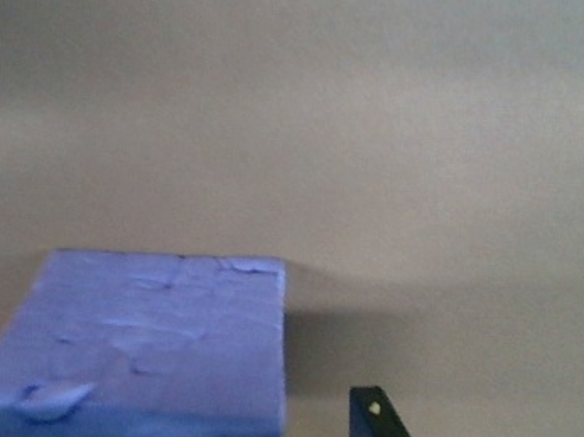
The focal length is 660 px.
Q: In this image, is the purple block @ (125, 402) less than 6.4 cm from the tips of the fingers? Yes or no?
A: Yes.
